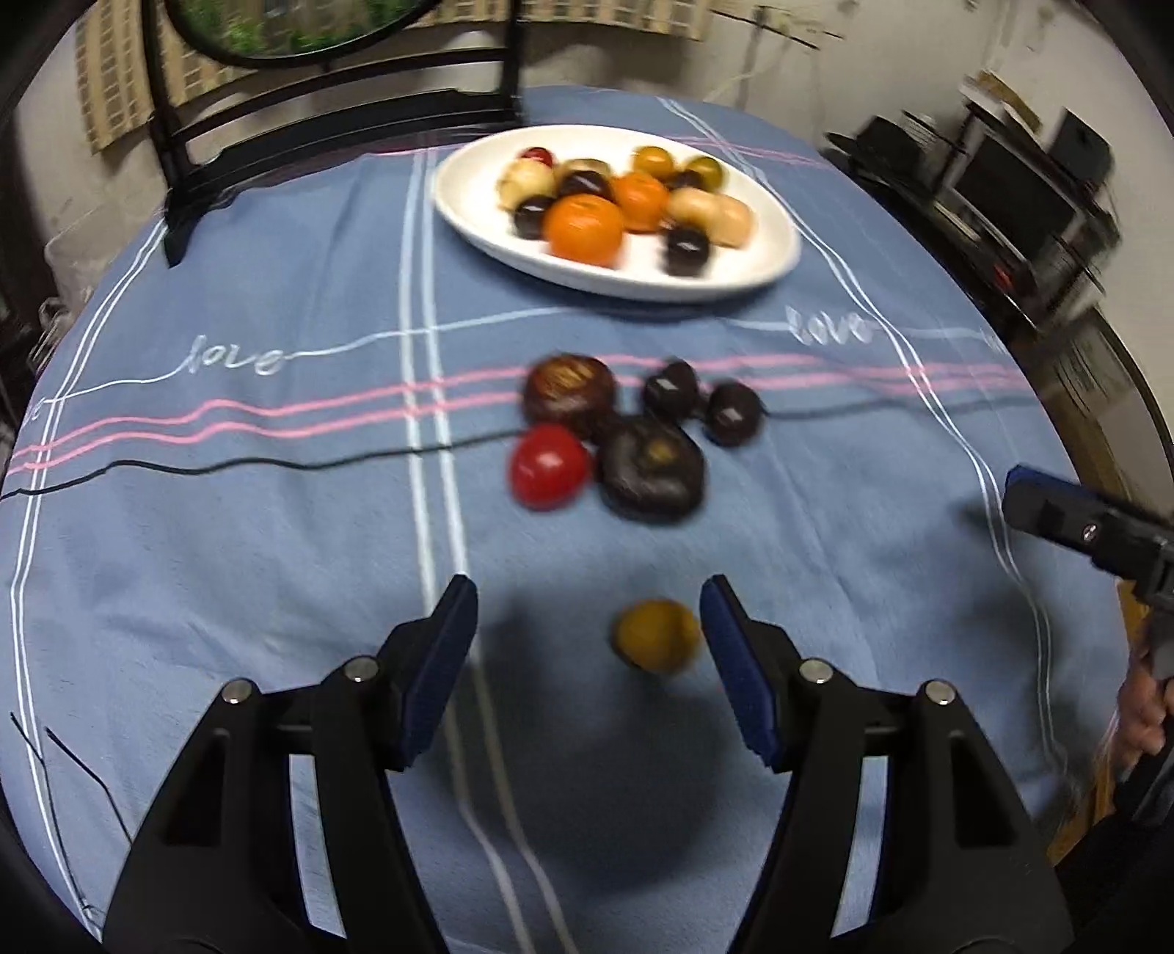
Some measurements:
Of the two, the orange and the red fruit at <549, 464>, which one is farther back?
the orange
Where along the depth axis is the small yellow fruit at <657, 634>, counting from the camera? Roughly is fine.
5 in
